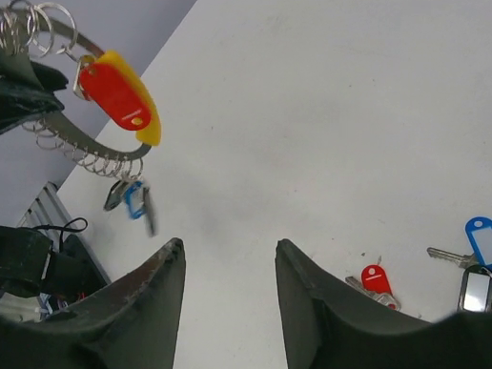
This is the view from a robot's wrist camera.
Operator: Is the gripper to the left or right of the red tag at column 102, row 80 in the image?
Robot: Right
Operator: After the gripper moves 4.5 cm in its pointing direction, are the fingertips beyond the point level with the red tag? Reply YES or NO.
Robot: NO
